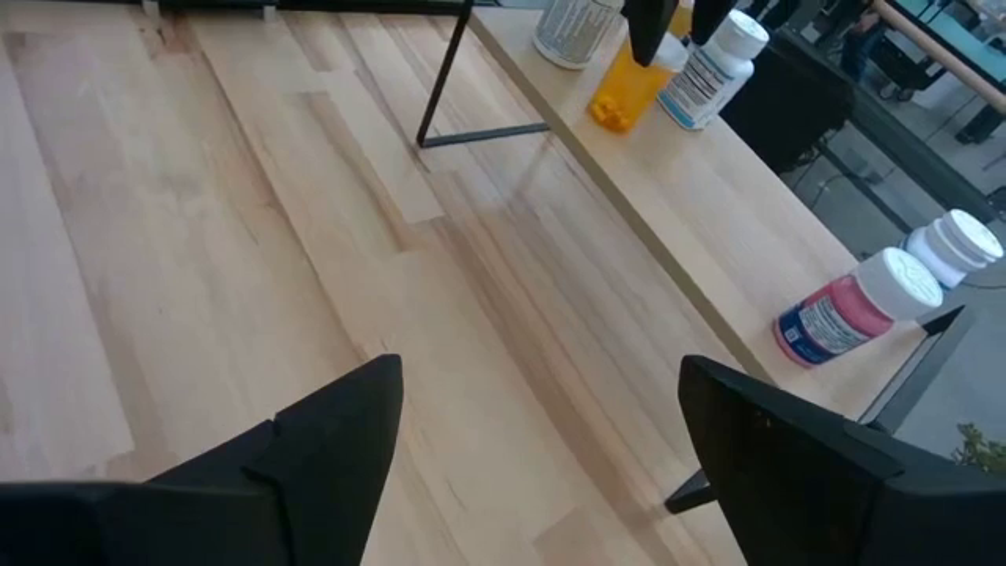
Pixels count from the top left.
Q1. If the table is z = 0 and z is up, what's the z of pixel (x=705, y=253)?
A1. 14.7 cm.

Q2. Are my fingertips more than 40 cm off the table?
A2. No.

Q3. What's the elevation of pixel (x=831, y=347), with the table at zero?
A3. 16.9 cm.

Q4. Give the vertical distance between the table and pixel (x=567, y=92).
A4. 14.6 cm.

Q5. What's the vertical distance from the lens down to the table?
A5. 34.0 cm.

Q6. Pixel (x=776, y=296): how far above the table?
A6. 14.5 cm.

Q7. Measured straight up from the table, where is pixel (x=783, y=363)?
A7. 14.6 cm.

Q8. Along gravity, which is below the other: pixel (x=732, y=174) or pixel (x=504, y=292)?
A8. Pixel (x=504, y=292).

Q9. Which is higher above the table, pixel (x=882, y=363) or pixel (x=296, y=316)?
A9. Pixel (x=882, y=363).

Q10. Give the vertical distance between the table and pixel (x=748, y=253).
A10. 14.6 cm.

